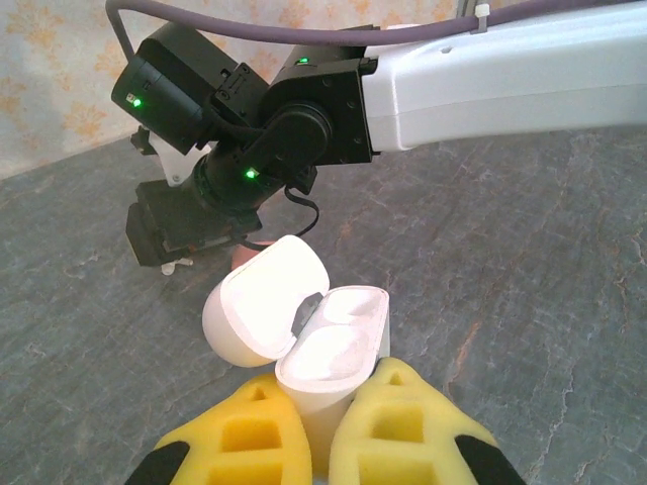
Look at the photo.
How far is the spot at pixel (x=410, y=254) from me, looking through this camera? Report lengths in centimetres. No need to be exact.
42cm.
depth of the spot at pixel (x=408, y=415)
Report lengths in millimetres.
70mm.
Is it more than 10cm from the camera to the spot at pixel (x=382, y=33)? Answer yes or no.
Yes.
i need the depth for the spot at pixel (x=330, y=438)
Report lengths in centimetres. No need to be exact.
8cm.
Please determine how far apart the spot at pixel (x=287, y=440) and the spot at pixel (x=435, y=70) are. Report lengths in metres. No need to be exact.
0.19m.
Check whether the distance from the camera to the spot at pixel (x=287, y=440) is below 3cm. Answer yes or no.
No.
